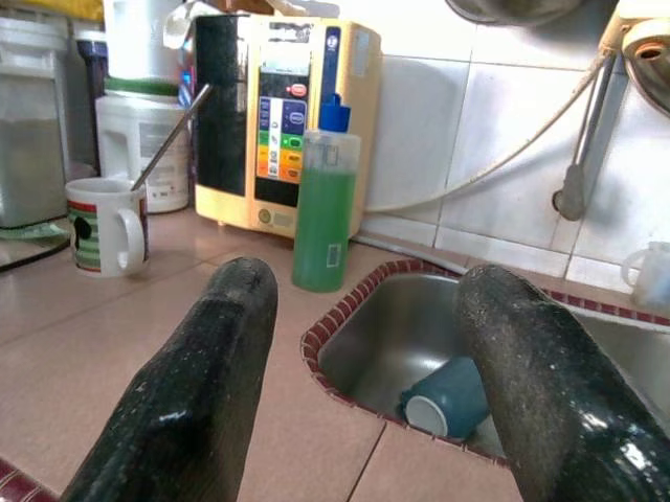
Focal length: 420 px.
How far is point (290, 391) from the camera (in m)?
0.311
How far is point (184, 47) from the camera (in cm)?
60.2
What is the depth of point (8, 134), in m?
0.516
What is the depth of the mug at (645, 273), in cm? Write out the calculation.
Actual span ≈ 7.3 cm
Endpoints: (645, 249), (645, 306)
Apparent span = 306 − 249 = 57 px
Depth = focal length × actual span / apparent span = 420 × 7.3 / 57 = 53.8 cm
